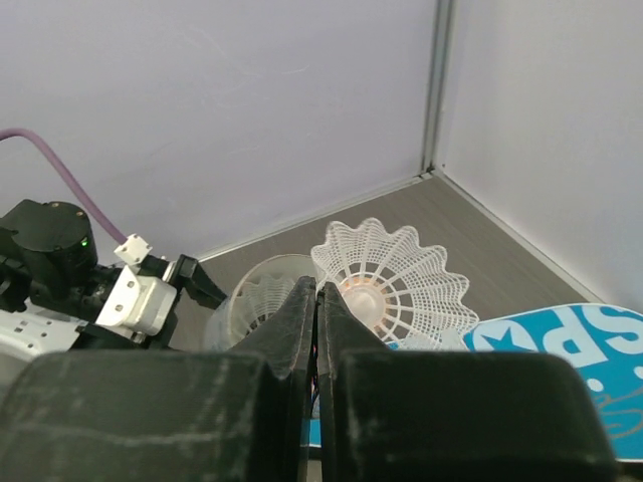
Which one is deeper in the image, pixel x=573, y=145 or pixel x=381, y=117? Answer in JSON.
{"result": "pixel x=381, y=117"}

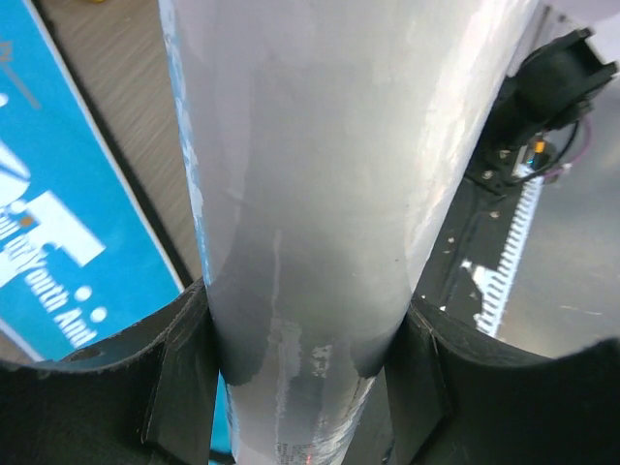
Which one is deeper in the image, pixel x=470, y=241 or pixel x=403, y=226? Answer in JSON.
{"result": "pixel x=470, y=241"}

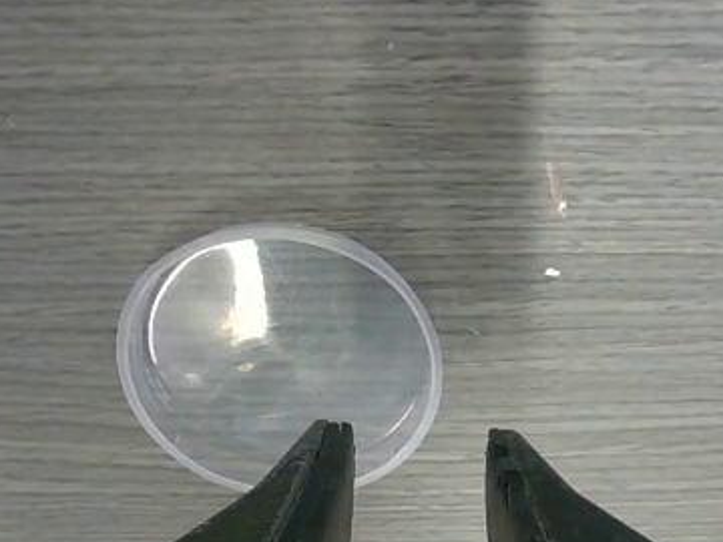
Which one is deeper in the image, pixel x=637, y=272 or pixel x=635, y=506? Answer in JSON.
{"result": "pixel x=635, y=506"}

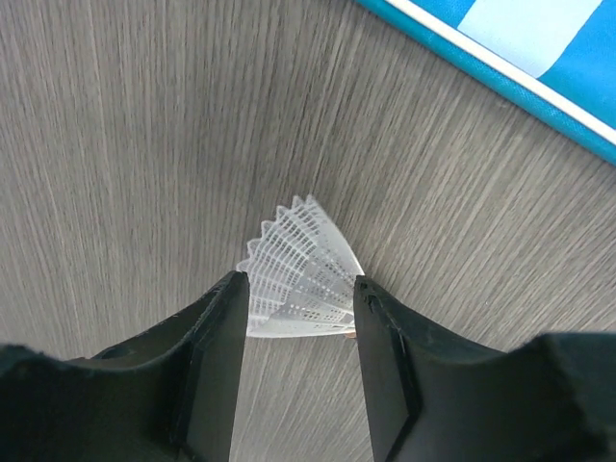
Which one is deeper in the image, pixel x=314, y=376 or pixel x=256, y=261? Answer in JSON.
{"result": "pixel x=314, y=376"}

